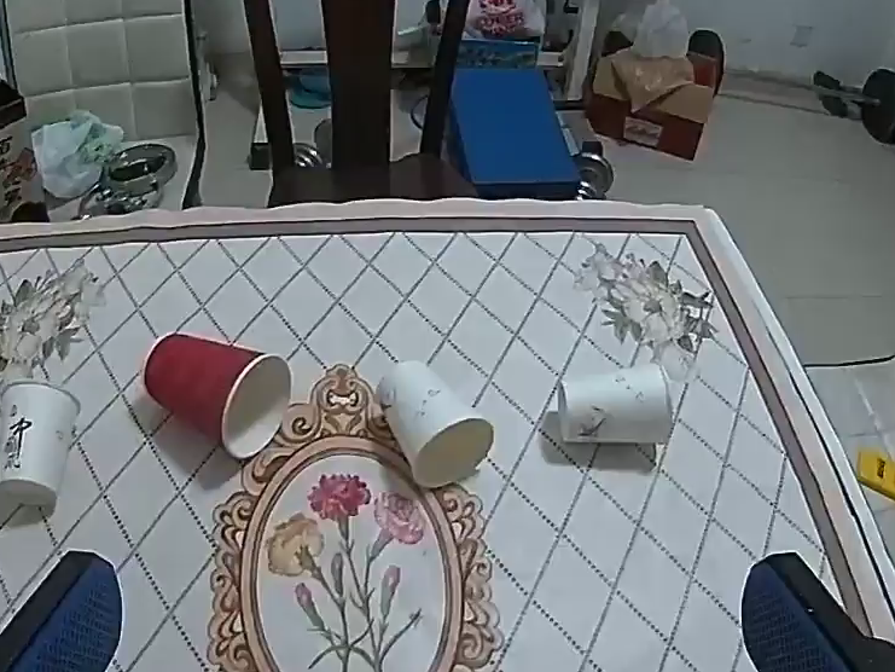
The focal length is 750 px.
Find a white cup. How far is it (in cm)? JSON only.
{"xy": [440, 438], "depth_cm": 57.4}
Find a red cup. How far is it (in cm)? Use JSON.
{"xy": [226, 388], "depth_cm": 56.7}
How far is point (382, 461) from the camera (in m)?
0.63
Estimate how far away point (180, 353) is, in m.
0.60
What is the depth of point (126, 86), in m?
1.40
